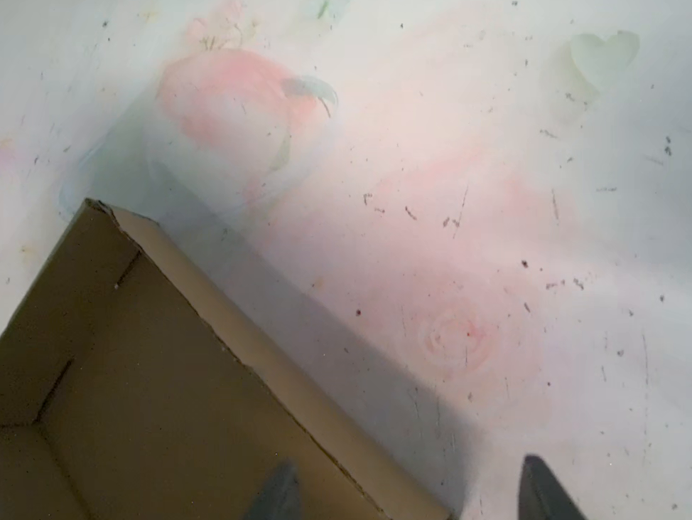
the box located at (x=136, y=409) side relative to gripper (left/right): Left.
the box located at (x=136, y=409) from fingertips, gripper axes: Left by 6.7 inches, then down by 6.4 inches, then forward by 6.5 inches.
